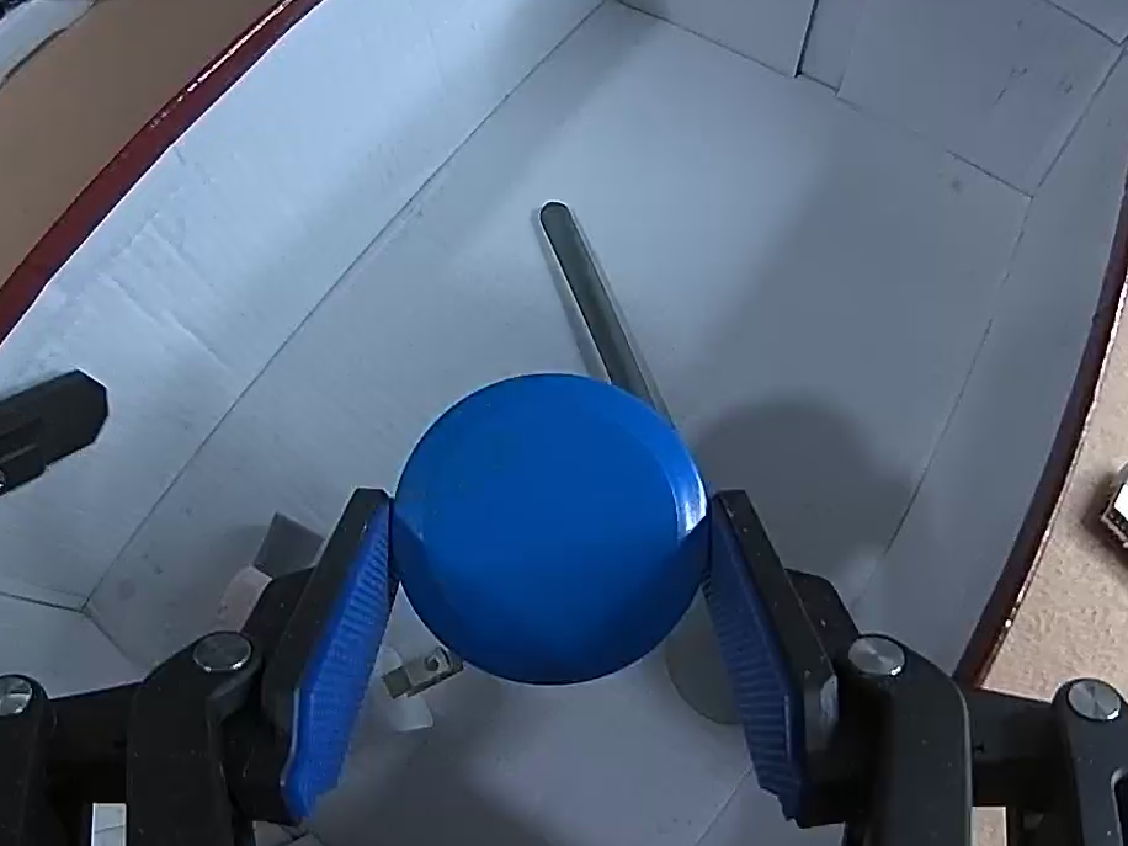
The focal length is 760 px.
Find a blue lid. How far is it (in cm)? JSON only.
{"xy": [546, 510], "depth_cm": 11.1}
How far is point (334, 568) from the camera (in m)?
0.10
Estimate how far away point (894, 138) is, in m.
0.25
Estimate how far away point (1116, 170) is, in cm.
13.6
